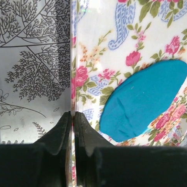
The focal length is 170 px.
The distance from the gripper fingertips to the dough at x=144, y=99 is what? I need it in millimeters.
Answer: around 87 mm
